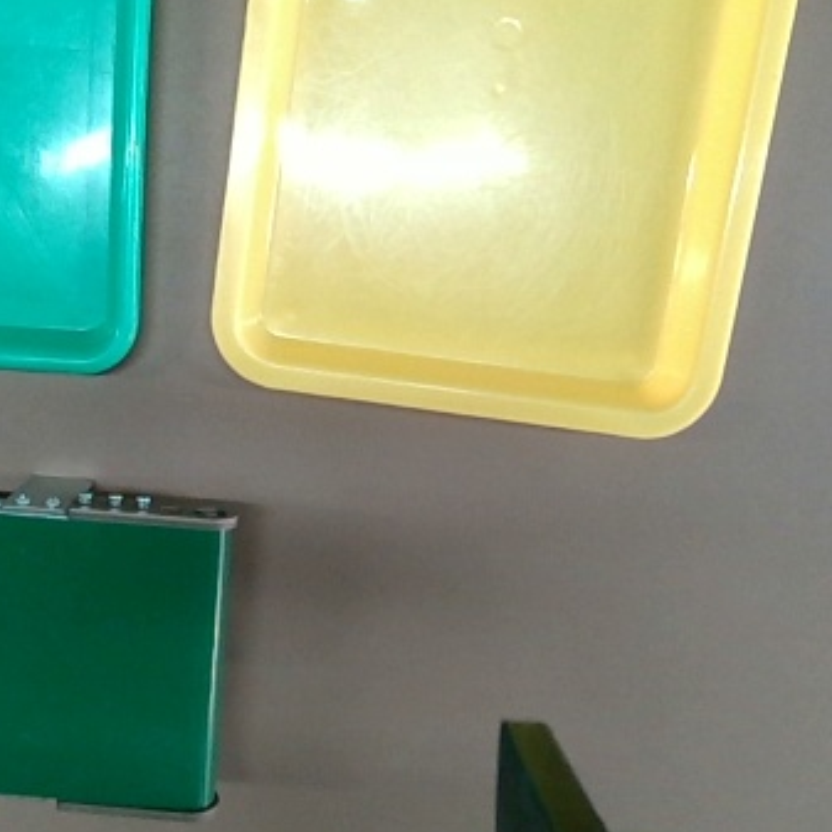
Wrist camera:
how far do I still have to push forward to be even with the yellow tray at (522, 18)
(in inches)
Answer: 13.9
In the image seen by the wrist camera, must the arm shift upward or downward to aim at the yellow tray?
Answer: up
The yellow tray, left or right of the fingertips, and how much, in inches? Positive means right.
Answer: 5.3
